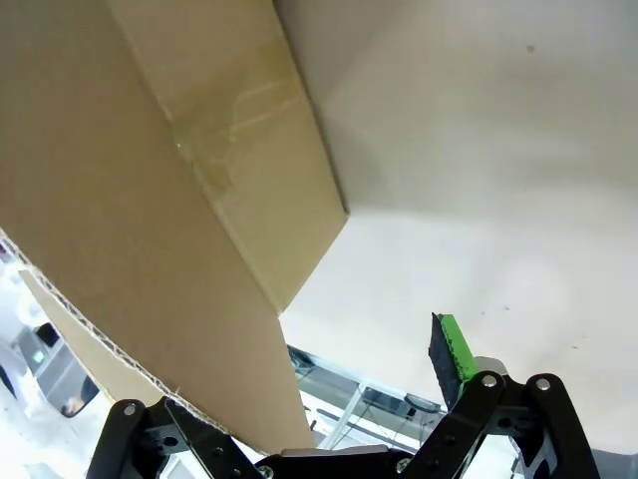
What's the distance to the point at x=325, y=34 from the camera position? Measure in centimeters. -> About 18.9 centimeters from the camera.
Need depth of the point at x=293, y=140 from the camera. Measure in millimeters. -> Maybe 217 millimeters.
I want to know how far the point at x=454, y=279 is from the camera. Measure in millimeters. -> Estimated at 289 millimeters.
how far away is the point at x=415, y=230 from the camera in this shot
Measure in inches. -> About 10.7 inches.
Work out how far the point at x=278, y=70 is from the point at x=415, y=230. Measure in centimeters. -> Roughly 15.4 centimeters.
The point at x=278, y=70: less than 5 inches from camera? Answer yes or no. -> No
